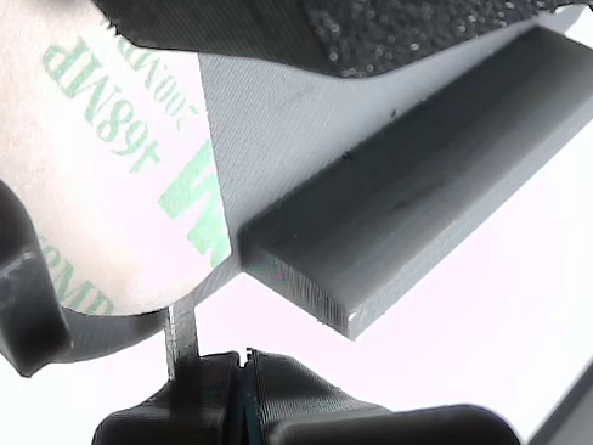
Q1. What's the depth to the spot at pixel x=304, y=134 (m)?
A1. 0.12m.

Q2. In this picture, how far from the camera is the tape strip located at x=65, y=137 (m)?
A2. 0.09m.

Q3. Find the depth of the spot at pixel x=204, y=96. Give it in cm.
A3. 10cm.

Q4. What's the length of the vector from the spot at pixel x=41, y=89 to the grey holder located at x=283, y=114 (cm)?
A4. 4cm.

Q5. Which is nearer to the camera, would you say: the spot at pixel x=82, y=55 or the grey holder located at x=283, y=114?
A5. The spot at pixel x=82, y=55.

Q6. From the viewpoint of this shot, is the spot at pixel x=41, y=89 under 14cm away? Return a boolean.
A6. True

